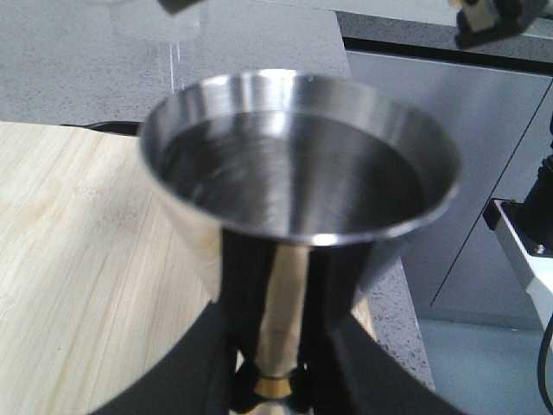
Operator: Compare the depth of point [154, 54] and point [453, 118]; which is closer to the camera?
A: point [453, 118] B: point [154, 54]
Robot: B
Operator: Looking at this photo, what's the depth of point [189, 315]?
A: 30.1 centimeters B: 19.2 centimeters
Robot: B
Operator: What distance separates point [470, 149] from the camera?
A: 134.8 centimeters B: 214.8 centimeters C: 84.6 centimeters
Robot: C
